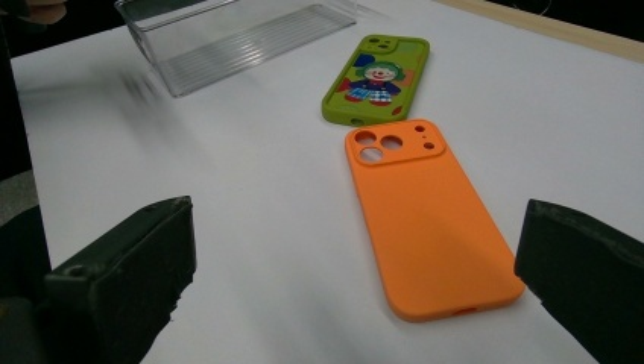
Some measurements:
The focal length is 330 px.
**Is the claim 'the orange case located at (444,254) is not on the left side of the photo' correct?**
yes

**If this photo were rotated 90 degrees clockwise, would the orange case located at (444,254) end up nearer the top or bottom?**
bottom

